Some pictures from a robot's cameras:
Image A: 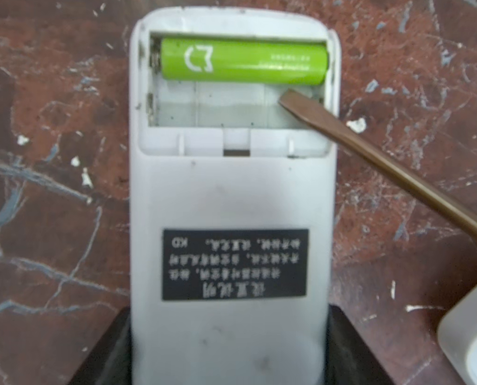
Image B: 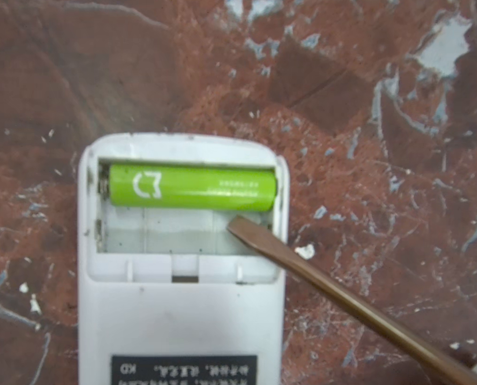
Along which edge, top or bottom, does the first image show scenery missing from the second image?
Bottom.
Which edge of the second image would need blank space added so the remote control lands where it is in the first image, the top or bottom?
Bottom.
